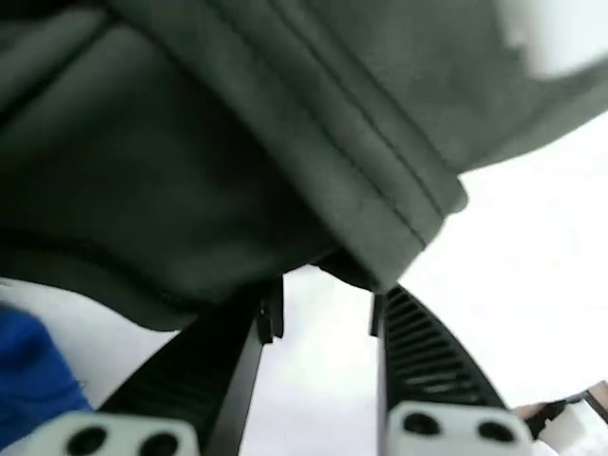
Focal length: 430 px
Along the camera's viewing axis, the surface at (x=48, y=364) is 5 inches out.
Relative to the camera, the surface at (x=450, y=437) sits at a depth of 3 inches.
As the crow flies, the surface at (x=58, y=400) to the surface at (x=450, y=437) is 4 inches.
From the look of it, the surface at (x=362, y=296) is 6 inches from the camera.
The nearer to the camera, of the surface at (x=58, y=400) and the surface at (x=602, y=360), is the surface at (x=58, y=400).
From the viewpoint of this photo, the surface at (x=70, y=242) is 4 inches away.
